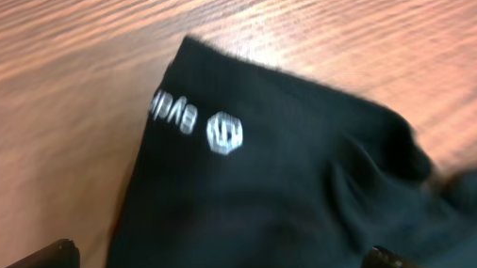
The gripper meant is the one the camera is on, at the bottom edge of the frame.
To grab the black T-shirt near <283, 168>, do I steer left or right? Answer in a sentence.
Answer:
To reach the black T-shirt near <283, 168>, the hand has to go right.
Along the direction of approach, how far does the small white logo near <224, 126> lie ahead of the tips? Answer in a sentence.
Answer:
The small white logo near <224, 126> lies ahead of the gripper tips, along the gripper axis, by 0.073 m.
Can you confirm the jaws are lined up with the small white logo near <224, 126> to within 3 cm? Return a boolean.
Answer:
True
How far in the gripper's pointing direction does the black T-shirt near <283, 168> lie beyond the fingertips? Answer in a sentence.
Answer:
Measured along the approach axis, the fingertips are short of the black T-shirt near <283, 168> by 0.069 m.
